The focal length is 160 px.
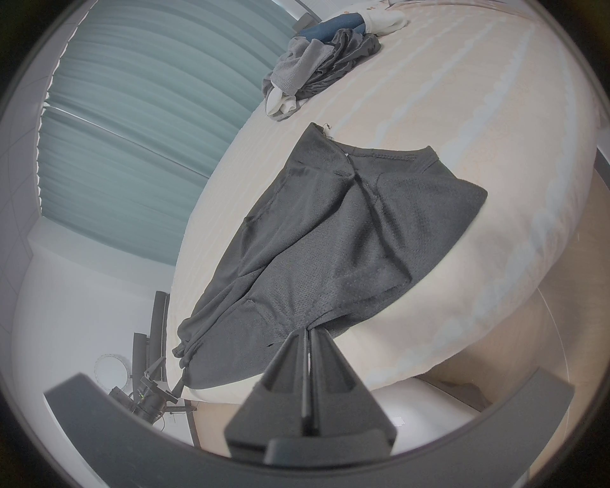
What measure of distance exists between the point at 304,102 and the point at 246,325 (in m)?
0.447

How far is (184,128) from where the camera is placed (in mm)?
1084

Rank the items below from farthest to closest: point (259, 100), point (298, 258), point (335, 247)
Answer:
1. point (259, 100)
2. point (298, 258)
3. point (335, 247)

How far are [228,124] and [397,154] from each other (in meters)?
1.693

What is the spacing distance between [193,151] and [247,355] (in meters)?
1.817

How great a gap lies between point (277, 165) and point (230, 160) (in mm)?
609

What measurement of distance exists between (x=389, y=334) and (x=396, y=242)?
57 millimetres

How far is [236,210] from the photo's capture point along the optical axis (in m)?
0.348

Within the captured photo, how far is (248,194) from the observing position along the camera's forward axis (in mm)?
325

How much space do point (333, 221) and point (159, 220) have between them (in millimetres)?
2368

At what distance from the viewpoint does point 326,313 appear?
0.299 ft

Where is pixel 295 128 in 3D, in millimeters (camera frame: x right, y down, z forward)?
(-16, -221, 276)

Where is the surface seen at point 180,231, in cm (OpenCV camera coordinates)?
(-162.4, -17.4, 183.9)

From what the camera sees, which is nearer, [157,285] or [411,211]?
[411,211]

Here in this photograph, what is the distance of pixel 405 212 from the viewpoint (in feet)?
0.308

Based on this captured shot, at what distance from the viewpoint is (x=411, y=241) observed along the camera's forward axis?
0.287ft

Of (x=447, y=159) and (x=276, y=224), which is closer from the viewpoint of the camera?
(x=447, y=159)

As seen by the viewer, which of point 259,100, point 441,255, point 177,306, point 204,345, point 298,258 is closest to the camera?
point 441,255

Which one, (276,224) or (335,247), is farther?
(276,224)

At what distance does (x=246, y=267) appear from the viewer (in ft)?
0.643

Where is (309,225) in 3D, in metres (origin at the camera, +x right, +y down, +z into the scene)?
(0.005, -0.016, 0.142)

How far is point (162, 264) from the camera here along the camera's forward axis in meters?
2.043

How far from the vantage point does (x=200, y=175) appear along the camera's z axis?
1466 millimetres
